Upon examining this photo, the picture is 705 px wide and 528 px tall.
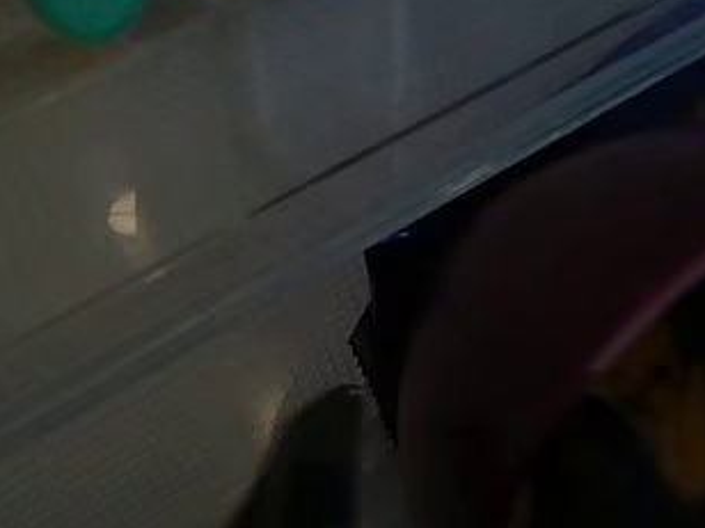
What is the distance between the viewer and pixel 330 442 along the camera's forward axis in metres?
0.085

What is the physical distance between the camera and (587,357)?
0.304ft

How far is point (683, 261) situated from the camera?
0.314 ft

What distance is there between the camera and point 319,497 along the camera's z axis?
3.13 inches
